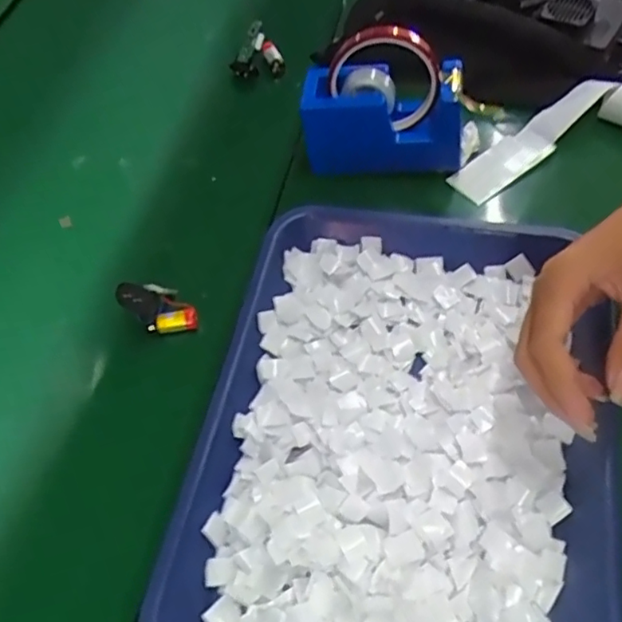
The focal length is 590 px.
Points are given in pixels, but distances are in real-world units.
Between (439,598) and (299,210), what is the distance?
29.1 centimetres

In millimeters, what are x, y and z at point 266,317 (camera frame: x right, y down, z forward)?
(-32, 5, 434)

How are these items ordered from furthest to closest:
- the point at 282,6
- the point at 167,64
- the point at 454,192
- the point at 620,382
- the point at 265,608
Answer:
the point at 282,6 > the point at 167,64 > the point at 454,192 > the point at 265,608 > the point at 620,382

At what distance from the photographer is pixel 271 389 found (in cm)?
40.9

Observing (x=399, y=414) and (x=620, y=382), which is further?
(x=399, y=414)

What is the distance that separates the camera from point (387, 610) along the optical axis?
0.334m

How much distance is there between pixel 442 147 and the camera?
496 mm

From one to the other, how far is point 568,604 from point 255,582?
0.178 m

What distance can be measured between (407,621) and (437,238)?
269mm

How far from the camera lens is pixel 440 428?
38.4cm

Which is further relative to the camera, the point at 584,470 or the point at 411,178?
the point at 411,178

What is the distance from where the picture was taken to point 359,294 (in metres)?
0.454

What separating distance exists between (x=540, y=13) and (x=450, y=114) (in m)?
0.183

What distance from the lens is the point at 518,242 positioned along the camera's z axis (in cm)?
44.3

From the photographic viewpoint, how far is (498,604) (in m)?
0.333

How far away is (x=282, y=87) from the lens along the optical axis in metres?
0.690

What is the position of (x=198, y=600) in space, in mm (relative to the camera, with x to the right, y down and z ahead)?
(-67, 171, 350)

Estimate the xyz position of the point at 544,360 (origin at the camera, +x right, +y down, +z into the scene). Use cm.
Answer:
(12.7, 2.7, 32.3)

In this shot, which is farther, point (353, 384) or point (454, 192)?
point (454, 192)

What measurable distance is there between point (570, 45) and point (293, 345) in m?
0.384

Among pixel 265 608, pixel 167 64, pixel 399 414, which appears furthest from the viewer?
pixel 167 64

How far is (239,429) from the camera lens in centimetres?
39.2

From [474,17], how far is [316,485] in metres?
0.473
